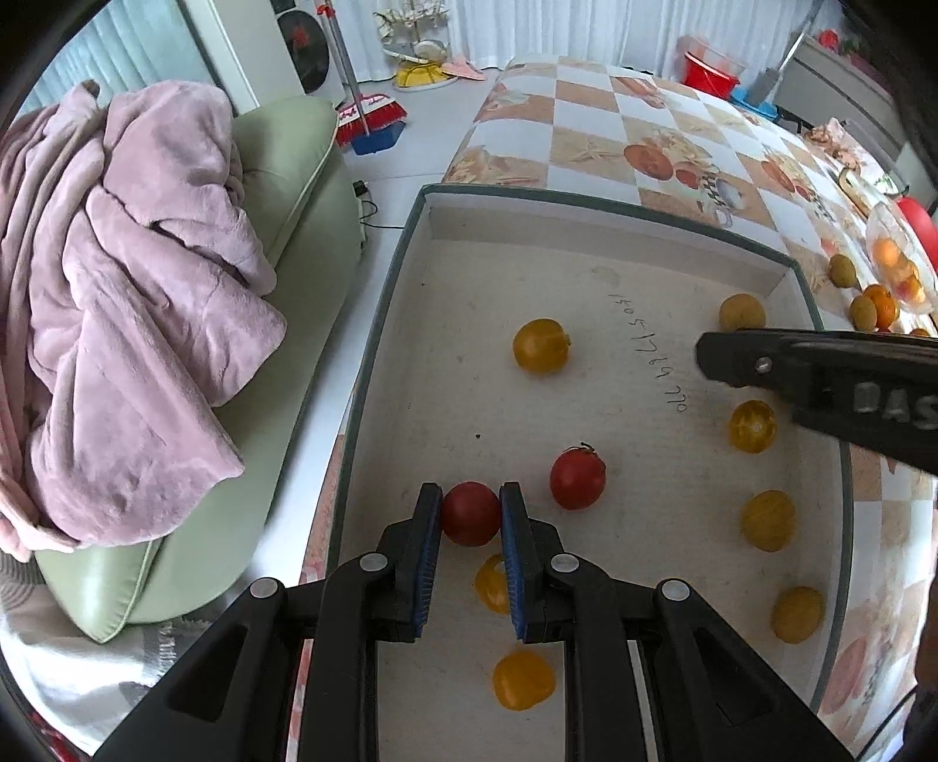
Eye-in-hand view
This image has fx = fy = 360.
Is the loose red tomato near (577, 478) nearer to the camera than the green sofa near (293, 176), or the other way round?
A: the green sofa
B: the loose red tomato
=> B
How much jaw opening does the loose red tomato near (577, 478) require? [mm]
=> 21 millimeters
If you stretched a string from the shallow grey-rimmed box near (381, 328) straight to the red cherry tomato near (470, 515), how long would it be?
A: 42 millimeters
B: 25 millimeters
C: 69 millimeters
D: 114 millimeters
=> C
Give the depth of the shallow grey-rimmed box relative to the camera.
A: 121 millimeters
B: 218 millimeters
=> A
